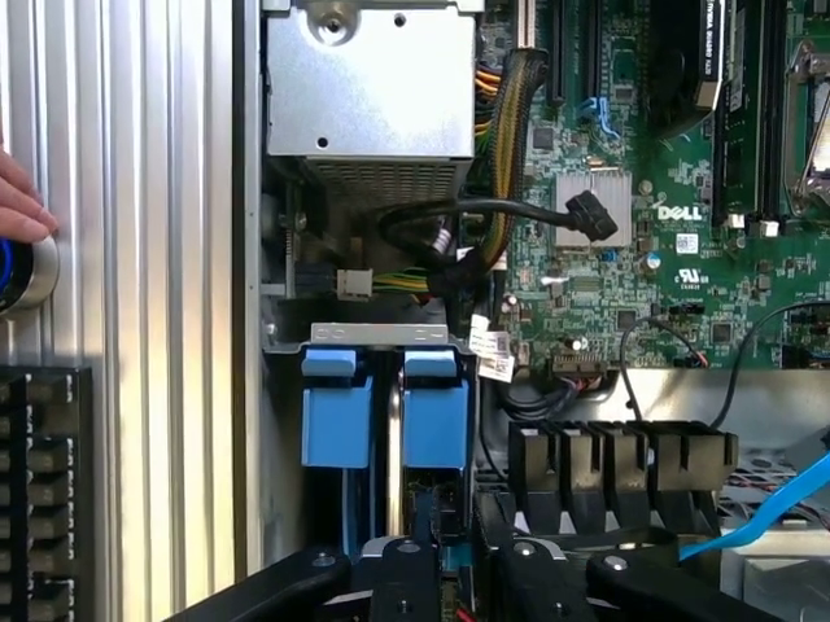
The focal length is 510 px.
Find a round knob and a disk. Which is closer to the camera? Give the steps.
Round knob: pixel (29, 272), depth ≈ 30.3 cm
Disk: pixel (435, 408), depth ≈ 16.8 cm
Depths: 16.8 < 30.3
Answer: disk
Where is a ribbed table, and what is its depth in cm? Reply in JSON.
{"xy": [144, 259], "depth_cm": 32.4}
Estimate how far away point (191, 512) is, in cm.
32.9
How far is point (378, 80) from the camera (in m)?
0.154
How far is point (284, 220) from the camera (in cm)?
17.7
